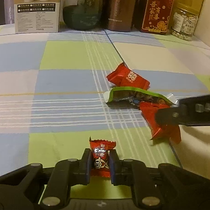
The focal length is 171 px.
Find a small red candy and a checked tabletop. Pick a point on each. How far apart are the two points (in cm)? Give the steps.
Small red candy: at (101, 157), depth ≈ 14.5 cm
Checked tabletop: at (3, 103), depth ≈ 22.1 cm
Offset in the image plane ≈ 15.2 cm
Depth offset = 22.1 − 14.5 = 7.6 cm
Straight-line distance = √(offset in the image plane² + depth offset²) = √(15.2² + 7.6²) = 17.0 cm
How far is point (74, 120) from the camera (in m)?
0.219
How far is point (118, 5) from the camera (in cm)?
45.5
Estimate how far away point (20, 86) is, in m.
0.253
